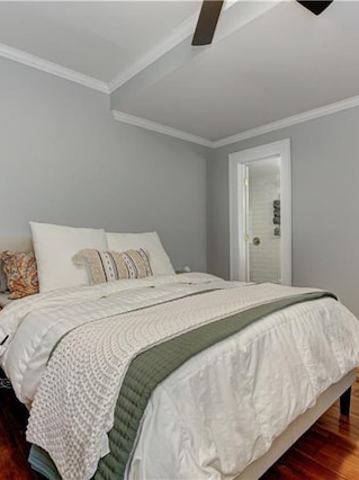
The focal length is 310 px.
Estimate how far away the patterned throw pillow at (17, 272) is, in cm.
218.7
